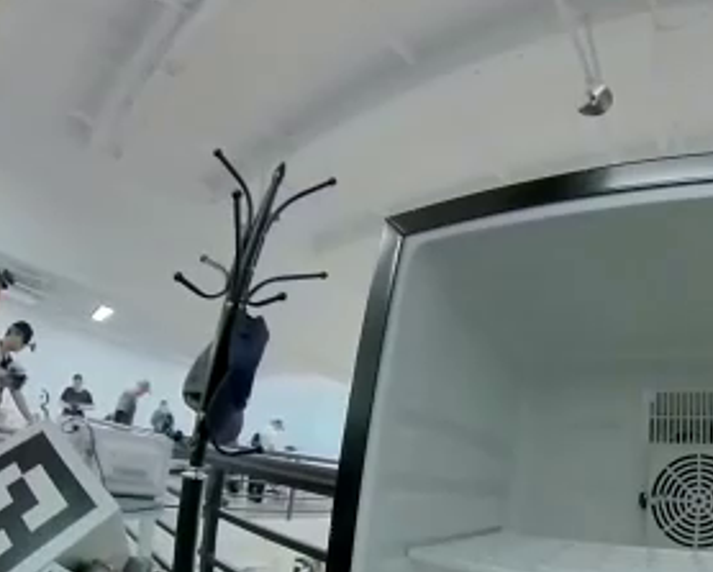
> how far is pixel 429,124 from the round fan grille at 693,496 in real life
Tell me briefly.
approx 3.72 m
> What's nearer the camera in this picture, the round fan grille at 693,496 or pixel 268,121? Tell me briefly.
The round fan grille at 693,496.
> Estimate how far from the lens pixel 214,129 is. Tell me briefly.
Maybe 4.21 m.
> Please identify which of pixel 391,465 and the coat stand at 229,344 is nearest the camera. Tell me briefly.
Should be pixel 391,465.
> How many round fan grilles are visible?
One.
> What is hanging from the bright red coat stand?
The coat stand is black; a dark blue item hangs from it.
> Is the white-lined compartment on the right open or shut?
The compartment is open, with its interior visible.
